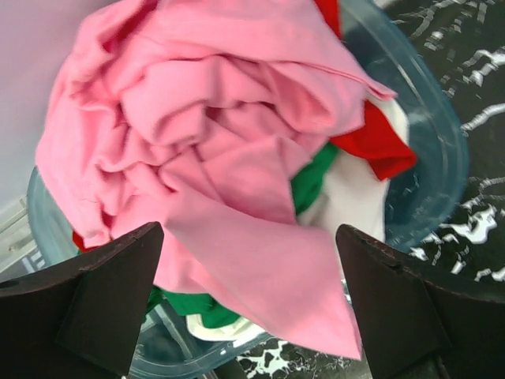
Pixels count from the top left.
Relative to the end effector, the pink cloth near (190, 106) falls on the left.
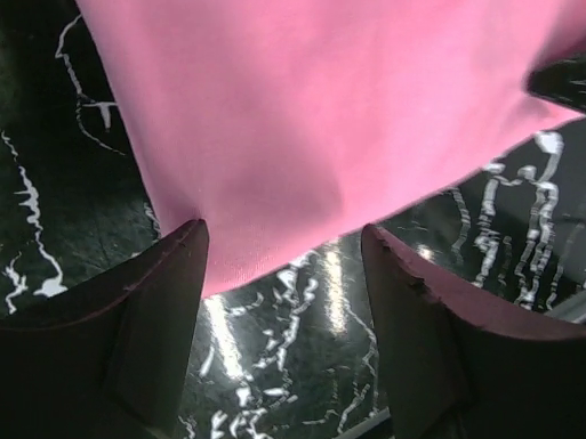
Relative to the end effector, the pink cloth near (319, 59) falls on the right.
